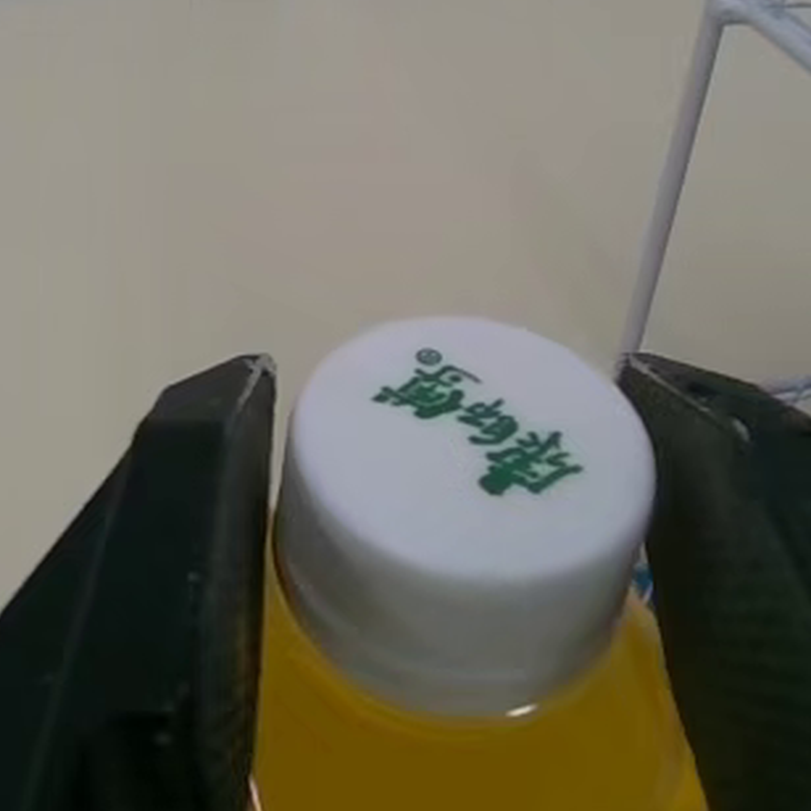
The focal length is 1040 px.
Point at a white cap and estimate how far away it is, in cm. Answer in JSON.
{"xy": [472, 472], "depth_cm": 7.7}
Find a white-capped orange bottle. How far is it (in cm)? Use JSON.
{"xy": [472, 757], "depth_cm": 8.4}
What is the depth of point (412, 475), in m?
0.077
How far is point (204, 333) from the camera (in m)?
0.328
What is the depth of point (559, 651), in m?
0.077
